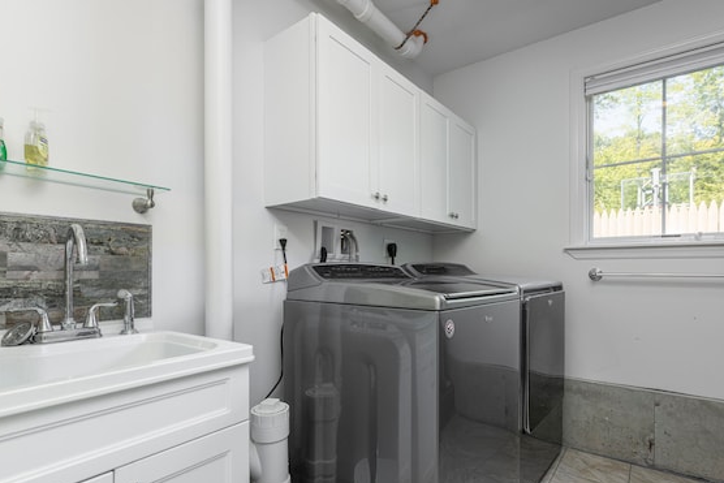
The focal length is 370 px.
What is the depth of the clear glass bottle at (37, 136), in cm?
111.6
